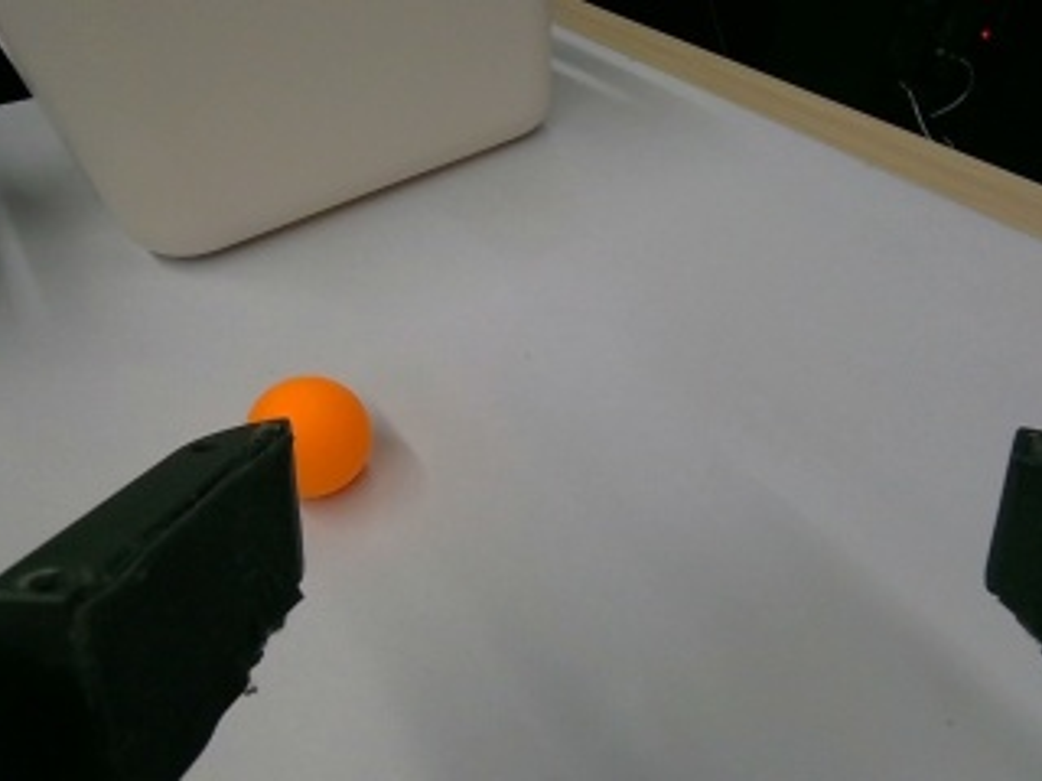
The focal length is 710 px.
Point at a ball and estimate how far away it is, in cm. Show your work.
Position in the image: (317, 434)
Edges: (283, 377), (353, 483)
Apparent size = √((353 - 283)² + (483 - 377)²) = 127 px
Physical size ≈ 4.1 cm
Distance = focal length · physical size / apparent size = 710 · 4.1 / 127 = 22.9 cm
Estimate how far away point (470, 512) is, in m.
0.238
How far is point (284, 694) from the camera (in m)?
0.197
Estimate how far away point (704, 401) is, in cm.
27.2
